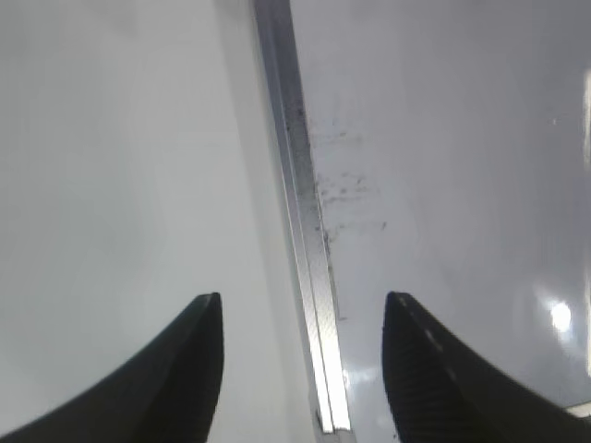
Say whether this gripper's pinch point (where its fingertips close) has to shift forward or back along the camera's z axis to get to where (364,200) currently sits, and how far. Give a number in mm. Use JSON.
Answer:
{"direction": "forward", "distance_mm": 113}

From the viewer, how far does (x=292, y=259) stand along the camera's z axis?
0.24 m

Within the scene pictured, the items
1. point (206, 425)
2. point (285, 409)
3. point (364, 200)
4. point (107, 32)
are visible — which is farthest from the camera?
point (285, 409)

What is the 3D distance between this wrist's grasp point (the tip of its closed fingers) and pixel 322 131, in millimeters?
123

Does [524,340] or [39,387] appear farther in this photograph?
[524,340]

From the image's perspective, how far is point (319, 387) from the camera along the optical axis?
0.26 m

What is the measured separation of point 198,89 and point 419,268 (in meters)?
0.15

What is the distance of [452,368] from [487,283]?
7.66 inches

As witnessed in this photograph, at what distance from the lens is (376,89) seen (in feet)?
0.72

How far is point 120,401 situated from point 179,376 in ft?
0.04

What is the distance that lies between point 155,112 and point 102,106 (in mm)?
23

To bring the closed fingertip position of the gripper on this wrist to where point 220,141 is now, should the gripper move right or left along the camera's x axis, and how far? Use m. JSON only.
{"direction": "left", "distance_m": 0.039}

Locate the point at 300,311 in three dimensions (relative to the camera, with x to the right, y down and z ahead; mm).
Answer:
(3, 58, 249)

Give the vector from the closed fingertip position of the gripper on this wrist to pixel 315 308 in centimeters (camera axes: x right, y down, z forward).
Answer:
(0.8, 2.0, 12.3)

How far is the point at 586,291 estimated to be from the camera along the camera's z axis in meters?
0.27

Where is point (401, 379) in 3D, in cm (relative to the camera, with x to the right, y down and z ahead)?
(2.4, 3.9, 10.3)

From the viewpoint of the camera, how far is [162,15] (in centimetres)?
20.4

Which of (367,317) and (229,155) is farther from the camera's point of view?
(367,317)

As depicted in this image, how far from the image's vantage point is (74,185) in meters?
0.22

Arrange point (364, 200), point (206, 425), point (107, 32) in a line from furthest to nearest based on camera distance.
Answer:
point (364, 200) > point (107, 32) > point (206, 425)

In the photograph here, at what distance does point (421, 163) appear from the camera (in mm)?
232

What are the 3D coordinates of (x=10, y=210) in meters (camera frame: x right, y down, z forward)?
(-0.133, 0.002, 0.214)

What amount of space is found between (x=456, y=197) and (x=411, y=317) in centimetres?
15.5

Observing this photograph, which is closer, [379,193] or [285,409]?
[379,193]

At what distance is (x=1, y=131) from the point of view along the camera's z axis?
20.5 centimetres

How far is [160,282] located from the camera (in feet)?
0.77

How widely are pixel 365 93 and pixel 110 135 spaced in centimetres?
12.2
